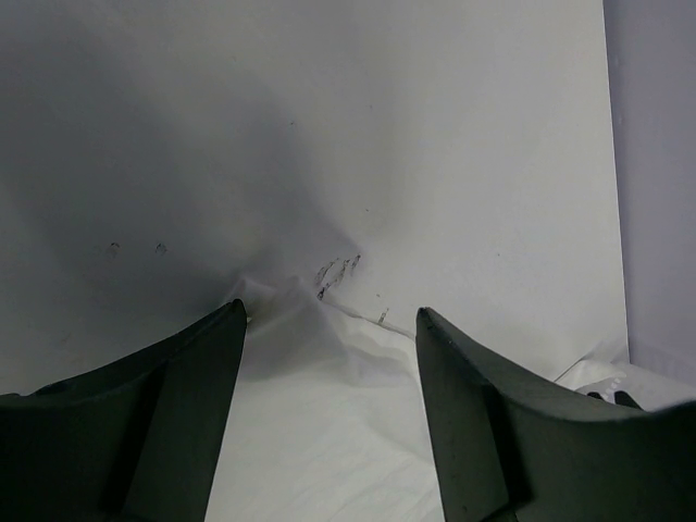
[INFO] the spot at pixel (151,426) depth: 8.1 cm.
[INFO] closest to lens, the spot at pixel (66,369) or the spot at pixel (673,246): The spot at pixel (66,369).
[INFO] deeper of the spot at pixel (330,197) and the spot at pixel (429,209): The spot at pixel (429,209).
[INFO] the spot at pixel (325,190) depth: 15.2 cm.
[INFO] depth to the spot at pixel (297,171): 14.1 cm.
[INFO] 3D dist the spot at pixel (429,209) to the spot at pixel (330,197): 5.7 cm.
